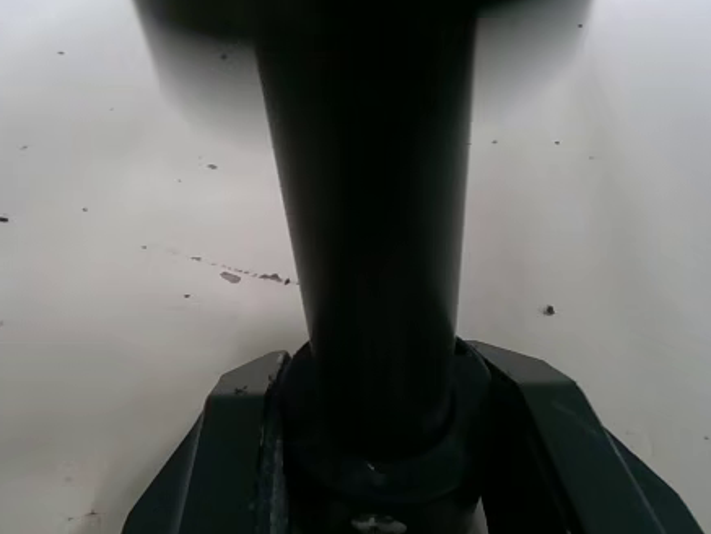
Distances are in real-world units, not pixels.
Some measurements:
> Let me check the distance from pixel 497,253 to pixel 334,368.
Roughly 8.1cm.
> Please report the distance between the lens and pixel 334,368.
Roughly 7.0cm.
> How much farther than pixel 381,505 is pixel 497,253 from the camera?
Roughly 7.0cm.
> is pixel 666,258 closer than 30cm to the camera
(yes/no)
Yes.
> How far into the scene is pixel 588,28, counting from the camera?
Roughly 21.7cm.
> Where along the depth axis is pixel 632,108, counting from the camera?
Roughly 18.9cm.
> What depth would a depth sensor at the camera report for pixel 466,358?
Roughly 8.3cm.
